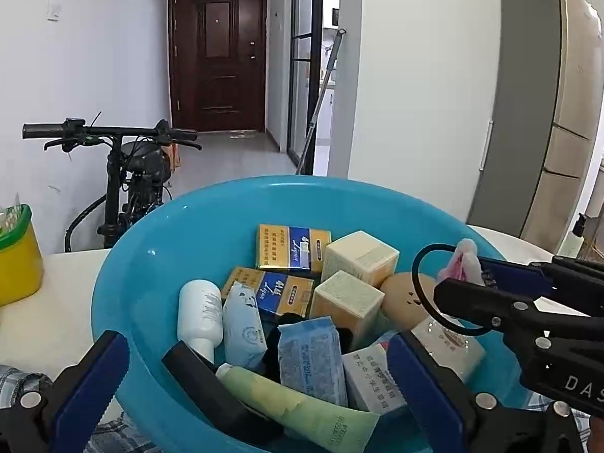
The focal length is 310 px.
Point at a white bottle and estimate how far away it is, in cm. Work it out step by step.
Pixel: (199, 311)
Endpoints: (177, 321), (222, 321)
Size in the image = 222 - 177 = 45 px
Actual size ~ 3.9 cm
Distance = focal length * actual size / size in the image = 310 * 3.9 / 45 = 26.9 cm
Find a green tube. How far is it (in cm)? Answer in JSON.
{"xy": [300, 408], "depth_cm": 17.2}
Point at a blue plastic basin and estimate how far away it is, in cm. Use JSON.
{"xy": [137, 266], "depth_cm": 23.3}
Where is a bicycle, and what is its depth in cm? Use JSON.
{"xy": [137, 173], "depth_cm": 117.1}
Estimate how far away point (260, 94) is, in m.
3.688
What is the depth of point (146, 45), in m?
2.201
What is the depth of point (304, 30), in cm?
225.0
